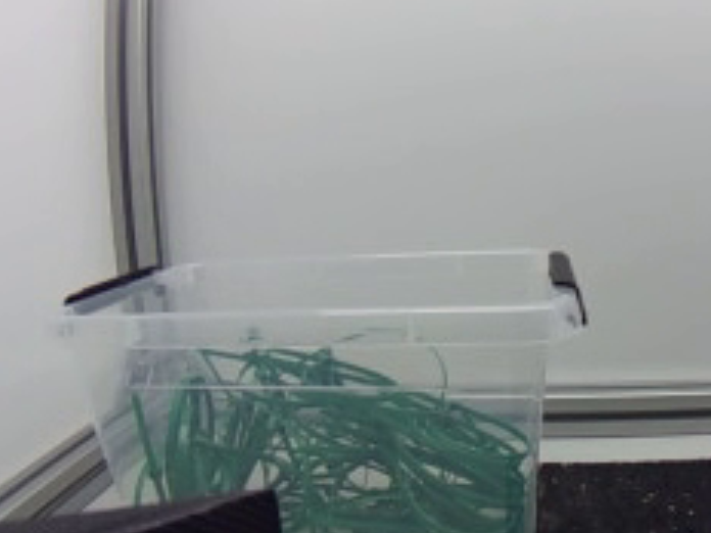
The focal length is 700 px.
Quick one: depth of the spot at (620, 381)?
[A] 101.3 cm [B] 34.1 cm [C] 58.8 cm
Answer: C
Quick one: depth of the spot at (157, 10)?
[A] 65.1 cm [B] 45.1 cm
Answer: A
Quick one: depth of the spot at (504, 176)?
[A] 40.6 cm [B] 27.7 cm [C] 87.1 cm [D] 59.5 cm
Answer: D
